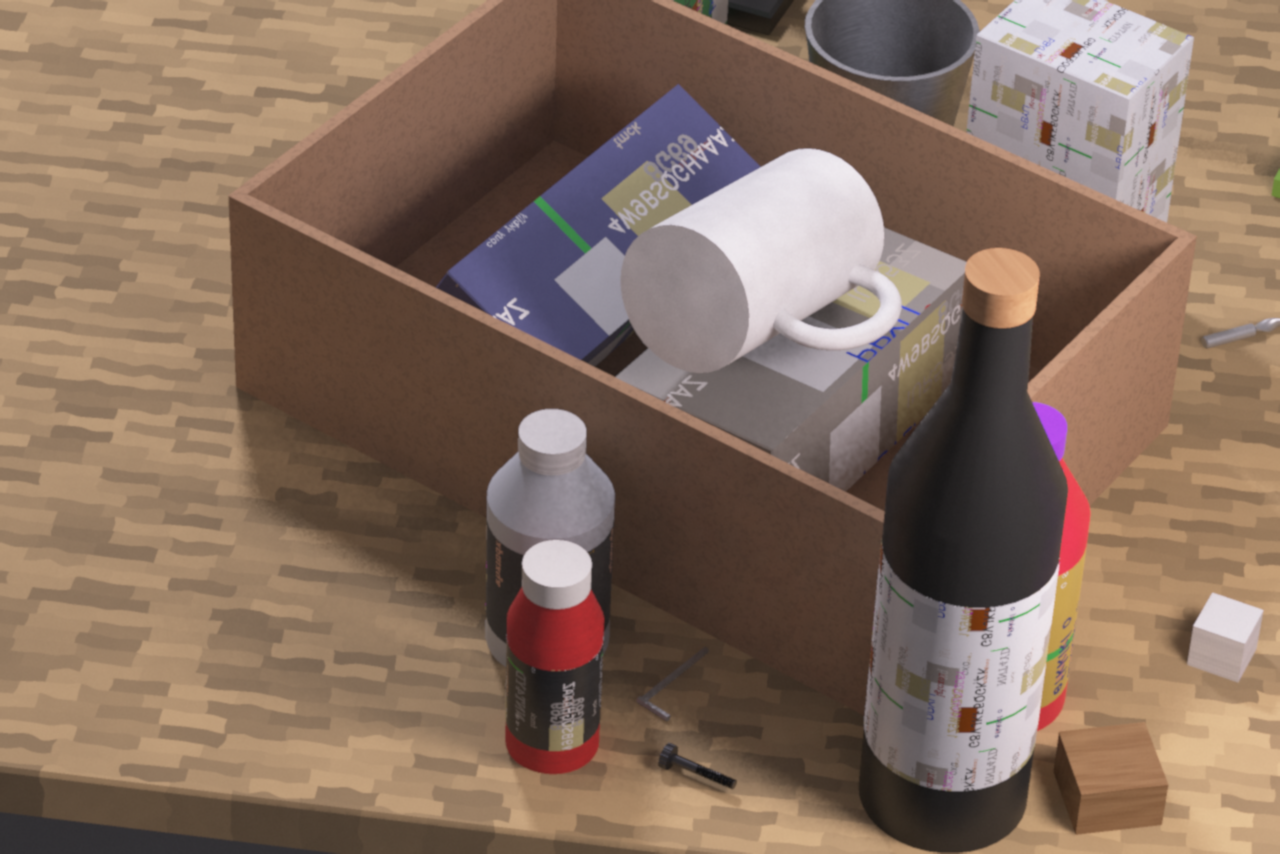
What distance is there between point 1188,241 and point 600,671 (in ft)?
1.197

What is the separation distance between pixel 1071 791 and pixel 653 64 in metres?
0.486

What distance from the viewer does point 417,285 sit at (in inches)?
78.18

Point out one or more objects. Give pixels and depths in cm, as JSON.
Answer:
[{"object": "hex key", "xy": [665, 682], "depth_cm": 196.1}, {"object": "block", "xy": [1225, 637], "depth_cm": 196.4}]

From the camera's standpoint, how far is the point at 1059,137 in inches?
81.95

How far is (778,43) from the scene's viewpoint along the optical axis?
7.678ft

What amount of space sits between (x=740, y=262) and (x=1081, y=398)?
179 mm

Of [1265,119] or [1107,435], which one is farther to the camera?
[1265,119]

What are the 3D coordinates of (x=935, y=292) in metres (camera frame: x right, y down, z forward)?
(0.142, -0.065, 2.063)

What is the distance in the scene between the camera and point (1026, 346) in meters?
1.735

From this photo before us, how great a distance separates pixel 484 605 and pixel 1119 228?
1.165 ft

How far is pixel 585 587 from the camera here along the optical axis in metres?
1.861

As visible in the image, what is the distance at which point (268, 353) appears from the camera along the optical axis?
6.823 ft

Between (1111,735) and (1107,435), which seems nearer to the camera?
(1111,735)

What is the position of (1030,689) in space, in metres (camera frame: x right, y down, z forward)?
(0.168, 0.113, 1.842)

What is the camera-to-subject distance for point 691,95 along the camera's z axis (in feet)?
7.156

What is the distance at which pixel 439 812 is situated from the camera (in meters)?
1.899

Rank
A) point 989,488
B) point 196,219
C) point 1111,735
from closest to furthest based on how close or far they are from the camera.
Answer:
point 989,488 < point 1111,735 < point 196,219
